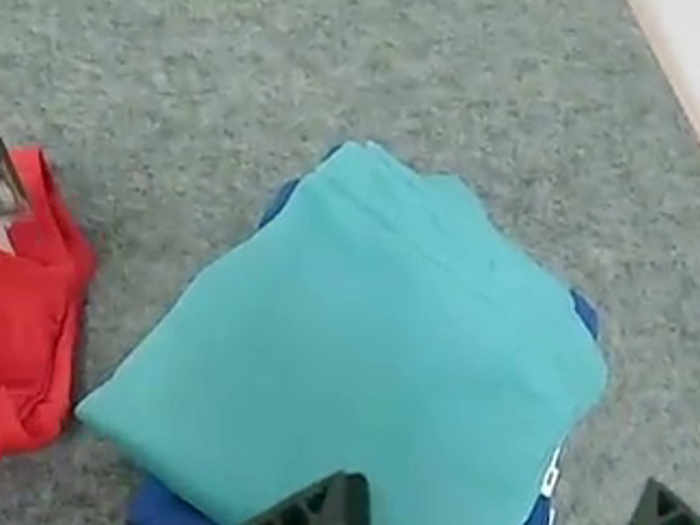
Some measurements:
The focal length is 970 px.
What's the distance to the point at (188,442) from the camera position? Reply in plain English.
The depth is 32.1 centimetres.
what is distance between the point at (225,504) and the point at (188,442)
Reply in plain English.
Close to 2.4 centimetres.
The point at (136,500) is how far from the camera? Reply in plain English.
Approximately 33.1 centimetres.
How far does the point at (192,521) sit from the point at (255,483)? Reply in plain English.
2.9 centimetres
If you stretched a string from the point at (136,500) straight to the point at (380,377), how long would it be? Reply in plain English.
~9.2 centimetres
